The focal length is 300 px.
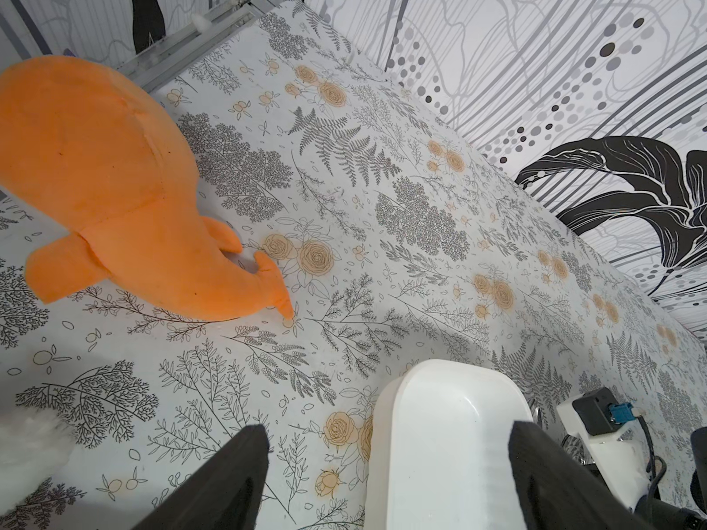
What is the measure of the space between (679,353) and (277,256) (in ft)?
2.731

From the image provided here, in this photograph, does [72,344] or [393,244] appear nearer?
[72,344]

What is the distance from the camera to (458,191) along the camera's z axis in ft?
1.514

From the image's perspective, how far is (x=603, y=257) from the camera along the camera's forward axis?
0.568 meters

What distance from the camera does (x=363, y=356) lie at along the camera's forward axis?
313 mm

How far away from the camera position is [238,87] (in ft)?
1.221

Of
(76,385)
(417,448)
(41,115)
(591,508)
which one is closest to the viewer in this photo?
(591,508)

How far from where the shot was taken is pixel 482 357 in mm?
370

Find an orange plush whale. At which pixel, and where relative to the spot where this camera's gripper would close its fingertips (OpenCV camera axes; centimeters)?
(93,183), offset (-17.0, -9.8, 10.9)

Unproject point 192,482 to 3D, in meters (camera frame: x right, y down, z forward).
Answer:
(-0.036, 0.047, 0.072)

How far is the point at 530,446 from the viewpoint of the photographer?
0.256ft

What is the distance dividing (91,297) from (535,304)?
524 millimetres

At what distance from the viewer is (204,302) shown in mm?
239

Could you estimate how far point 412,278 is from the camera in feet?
1.215

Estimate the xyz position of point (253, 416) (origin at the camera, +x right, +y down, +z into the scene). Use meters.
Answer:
(-0.082, 0.120, 0.261)

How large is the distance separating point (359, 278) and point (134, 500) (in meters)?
0.242

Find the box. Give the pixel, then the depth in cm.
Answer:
(442, 459), 30.1 cm

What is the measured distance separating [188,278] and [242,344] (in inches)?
3.05

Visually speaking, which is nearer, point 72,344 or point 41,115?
point 41,115
